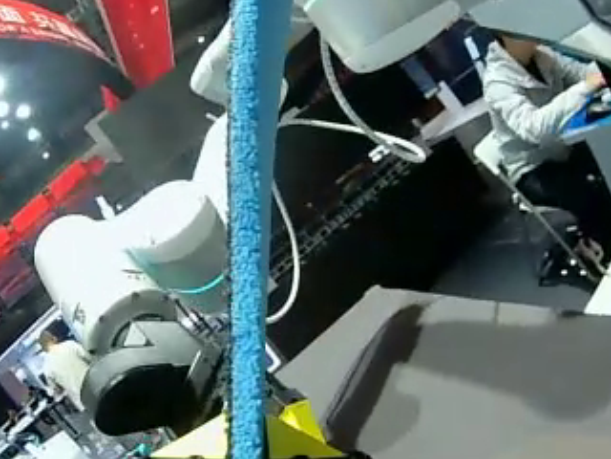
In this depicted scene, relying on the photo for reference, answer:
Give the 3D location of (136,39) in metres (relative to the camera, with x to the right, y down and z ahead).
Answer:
(-2.013, -2.415, 4.312)

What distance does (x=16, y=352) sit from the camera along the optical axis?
14.765 ft

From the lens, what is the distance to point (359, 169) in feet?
8.82

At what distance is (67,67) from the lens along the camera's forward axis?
4299 mm

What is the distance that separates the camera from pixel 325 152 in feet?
8.60

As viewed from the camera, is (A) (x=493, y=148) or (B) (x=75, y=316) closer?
(B) (x=75, y=316)

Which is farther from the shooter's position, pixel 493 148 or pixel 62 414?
pixel 62 414

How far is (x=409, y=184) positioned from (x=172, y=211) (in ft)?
7.56

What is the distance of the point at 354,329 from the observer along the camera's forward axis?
0.88 m

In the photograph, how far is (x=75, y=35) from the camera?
3.83 m

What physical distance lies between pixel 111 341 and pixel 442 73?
600.9 cm

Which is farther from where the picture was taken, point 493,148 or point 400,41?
point 493,148

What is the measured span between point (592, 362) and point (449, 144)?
252.9 cm

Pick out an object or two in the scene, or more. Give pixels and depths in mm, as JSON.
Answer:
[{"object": "insole", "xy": [252, 176], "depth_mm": 70}]

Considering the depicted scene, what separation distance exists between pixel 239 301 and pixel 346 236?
7.796ft

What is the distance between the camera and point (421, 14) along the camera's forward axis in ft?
1.10

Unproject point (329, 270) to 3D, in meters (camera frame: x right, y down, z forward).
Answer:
(0.142, 0.241, 2.388)

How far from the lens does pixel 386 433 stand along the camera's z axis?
489 millimetres
